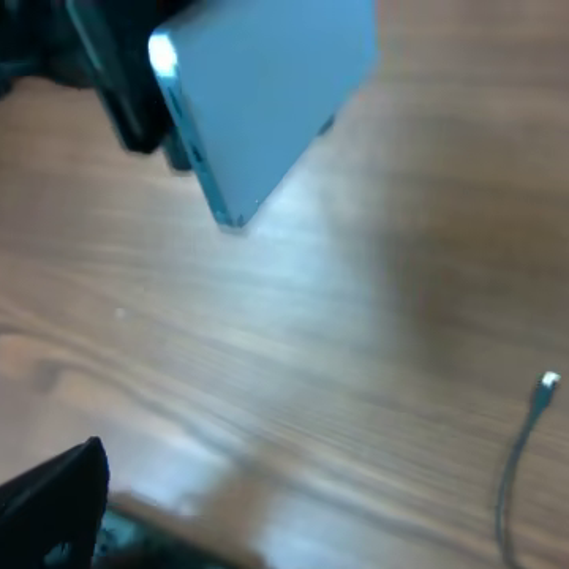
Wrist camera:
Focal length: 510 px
<question>gripper has to go right for the phone seen at (272, 95)? True or false?</question>
<answer>false</answer>
<question>Looking at this photo, what's the depth of the phone seen at (272, 95) (cm)?</question>
<answer>19.2</answer>
<question>Up or down in the image to point at the phone seen at (272, 95)?</question>
<answer>up</answer>
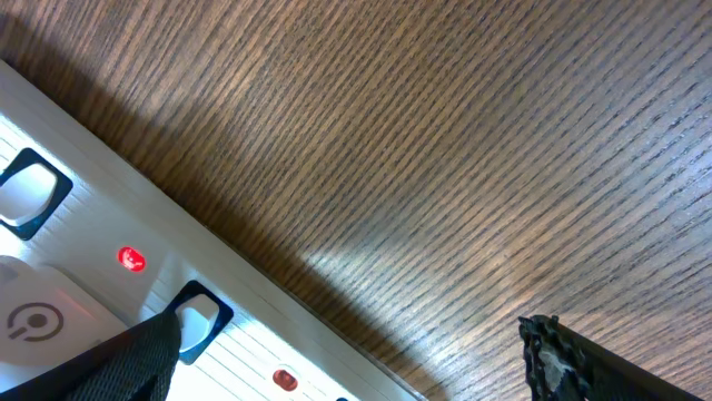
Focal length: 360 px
<question>gripper has to go right for the socket seen at (101, 291)? True or false?</question>
<answer>false</answer>
<question>Looking at this photo, what's the depth of the lit red light seen at (131, 258) (cm)?</question>
<answer>9.7</answer>
<question>Up or down in the image to point at the lit red light seen at (131, 258)?</question>
<answer>up</answer>
